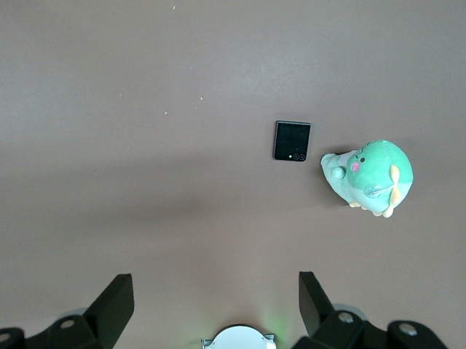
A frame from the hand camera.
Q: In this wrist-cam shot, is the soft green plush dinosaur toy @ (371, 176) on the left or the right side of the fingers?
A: right
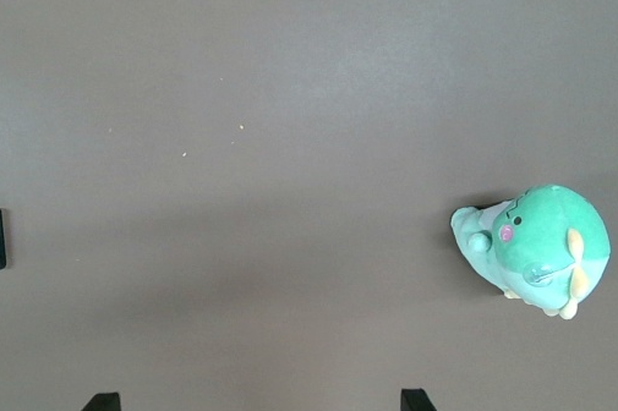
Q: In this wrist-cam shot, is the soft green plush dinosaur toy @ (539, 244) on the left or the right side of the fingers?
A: right
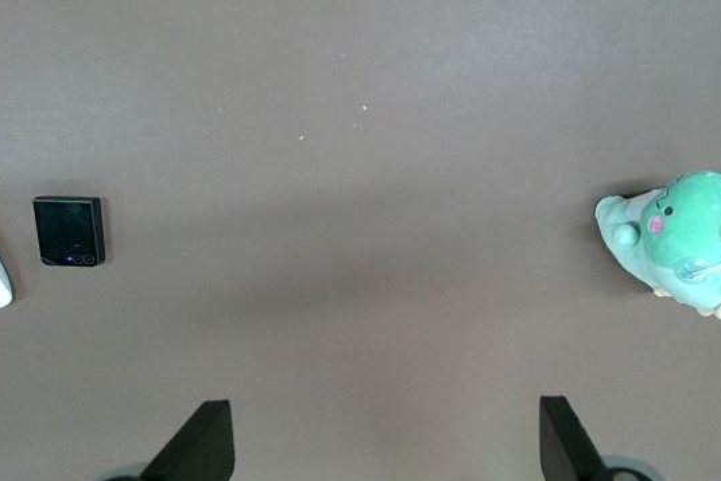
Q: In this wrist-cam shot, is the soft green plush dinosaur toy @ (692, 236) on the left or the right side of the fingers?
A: right
